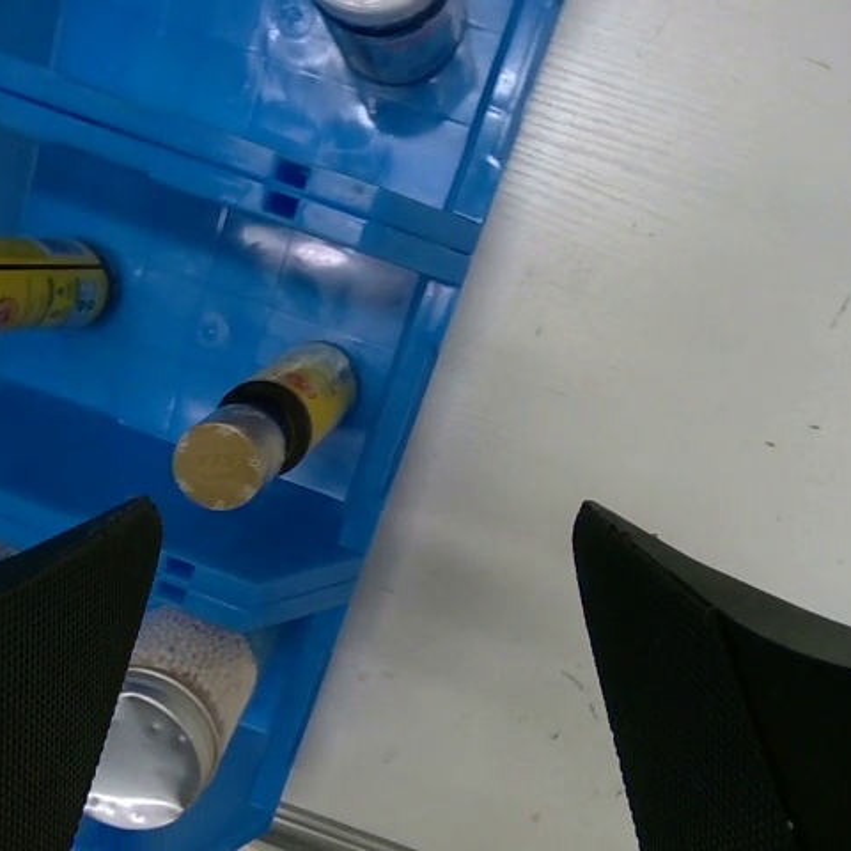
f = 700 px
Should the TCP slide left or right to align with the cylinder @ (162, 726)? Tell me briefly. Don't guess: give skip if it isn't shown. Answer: Left, as far as I can tell.
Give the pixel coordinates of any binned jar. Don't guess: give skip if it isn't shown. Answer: (387, 29)
